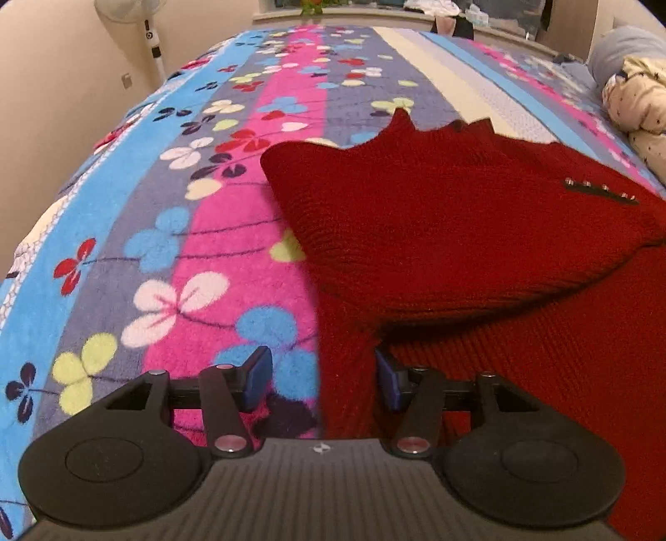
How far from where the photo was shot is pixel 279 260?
22.2 centimetres

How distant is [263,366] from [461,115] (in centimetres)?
45.7

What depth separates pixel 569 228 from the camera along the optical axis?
193 mm

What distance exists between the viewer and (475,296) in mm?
149

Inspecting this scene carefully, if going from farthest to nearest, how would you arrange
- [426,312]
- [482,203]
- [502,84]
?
[502,84], [482,203], [426,312]

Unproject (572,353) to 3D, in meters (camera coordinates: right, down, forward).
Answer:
(0.152, 0.046, 0.140)

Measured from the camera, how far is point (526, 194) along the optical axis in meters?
0.21

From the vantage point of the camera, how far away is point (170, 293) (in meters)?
0.20

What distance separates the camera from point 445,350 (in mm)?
153

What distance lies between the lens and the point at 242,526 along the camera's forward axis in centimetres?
3.7

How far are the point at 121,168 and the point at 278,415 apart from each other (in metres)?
0.36

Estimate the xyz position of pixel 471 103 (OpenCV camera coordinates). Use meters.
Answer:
(0.254, -0.301, 0.428)

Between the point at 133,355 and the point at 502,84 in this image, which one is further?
the point at 502,84

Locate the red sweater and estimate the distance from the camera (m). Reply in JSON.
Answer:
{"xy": [457, 233], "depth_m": 0.181}

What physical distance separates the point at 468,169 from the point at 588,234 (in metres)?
0.12

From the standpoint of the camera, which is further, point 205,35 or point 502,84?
point 205,35

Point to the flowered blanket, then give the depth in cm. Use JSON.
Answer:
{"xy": [200, 233], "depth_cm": 24.2}

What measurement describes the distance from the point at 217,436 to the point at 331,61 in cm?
72.0

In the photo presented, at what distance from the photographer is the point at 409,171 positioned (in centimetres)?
21.6
